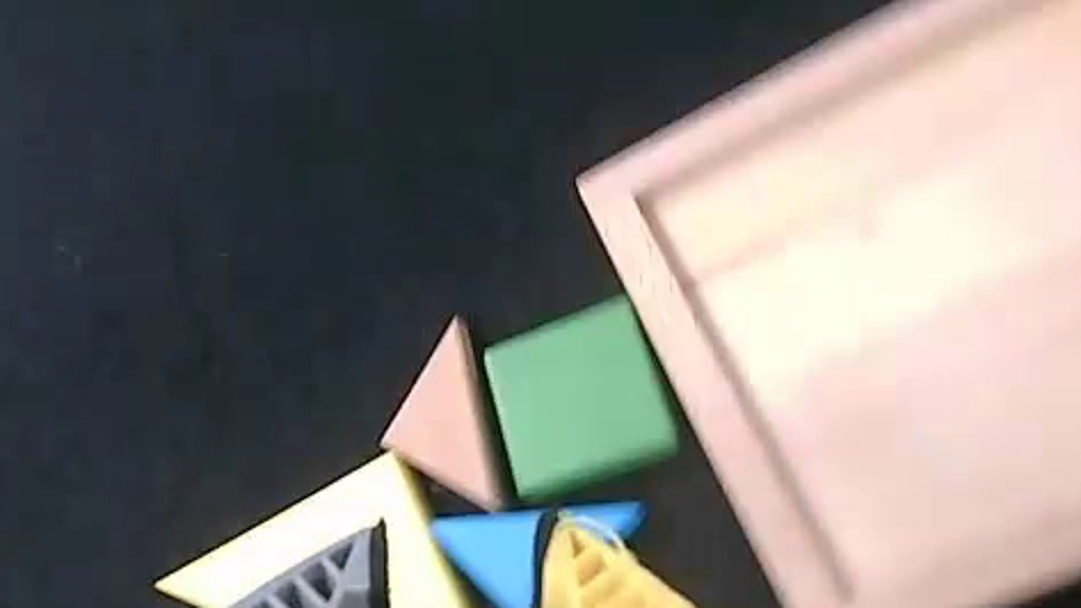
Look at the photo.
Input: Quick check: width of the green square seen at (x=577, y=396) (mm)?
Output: Best guess: 37 millimeters.
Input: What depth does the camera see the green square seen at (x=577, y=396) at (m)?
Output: The depth is 0.230 meters.
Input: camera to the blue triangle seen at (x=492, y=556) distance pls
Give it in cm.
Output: Roughly 22.8 centimeters.
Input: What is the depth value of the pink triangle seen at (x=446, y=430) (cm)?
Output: Estimated at 24.3 centimeters.
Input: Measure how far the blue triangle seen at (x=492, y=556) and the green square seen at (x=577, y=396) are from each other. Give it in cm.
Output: Looks like 4.0 centimeters.
